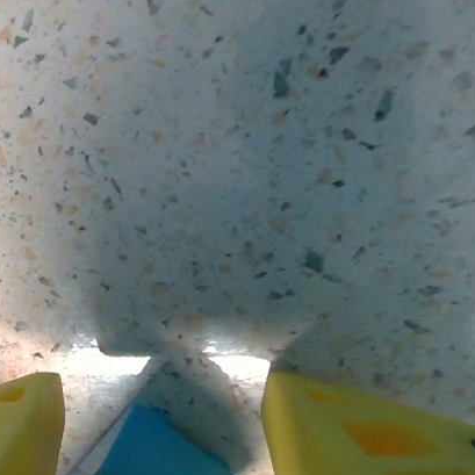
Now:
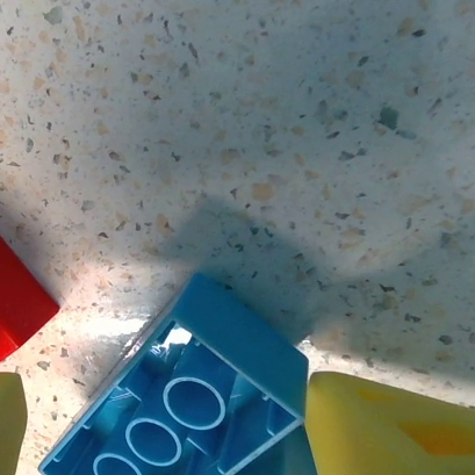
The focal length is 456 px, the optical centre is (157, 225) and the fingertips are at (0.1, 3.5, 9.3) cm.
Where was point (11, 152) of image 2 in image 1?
out of view
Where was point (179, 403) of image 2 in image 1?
out of view
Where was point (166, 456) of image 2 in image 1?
out of view
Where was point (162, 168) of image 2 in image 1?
[92, 296]
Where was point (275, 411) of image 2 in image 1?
out of view
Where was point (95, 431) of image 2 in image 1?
out of view
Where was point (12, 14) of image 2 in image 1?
out of view
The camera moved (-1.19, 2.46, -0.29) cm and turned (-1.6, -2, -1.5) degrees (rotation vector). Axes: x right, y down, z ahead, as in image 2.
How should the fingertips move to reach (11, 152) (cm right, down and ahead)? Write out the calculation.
Match in image 1: out of view, so can't triangulate
Estimated depth ≈ 11.4 cm
Right of the camera = (x - centre x) * depth / focal length = (11 - 157) * 11.4 / 456 = -3.7 cm
Down from the camera = (y - centre y) * depth / focal length = (152 - 225) * 11.4 / 456 = -1.8 cm
From the fingertips = (right, down, depth) - fingertips = (-3.7, -1.8, 11.4) - (0.1, 3.5, 9.3) = (-3.8, -5.3, 2.1) cm
If I closed now, would that point be between the fingertips? no
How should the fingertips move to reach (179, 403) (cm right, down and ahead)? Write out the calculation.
Match in image 1: out of view, so can't triangulate
Estimated depth ≈ 9.8 cm
Right of the camera = (x - centre x) * depth / focal length = (179 - 157) * 9.8 / 456 = 0.5 cm
Down from the camera = (y - centre y) * depth / focal length = (403 - 225) * 9.8 / 456 = 3.8 cm
From the fingertips = (right, down, depth) - fingertips = (0.5, 3.8, 9.8) - (0.1, 3.5, 9.3) = (0.4, 0.3, 0.5) cm
If I closed now, would that point be between the fingertips? yes
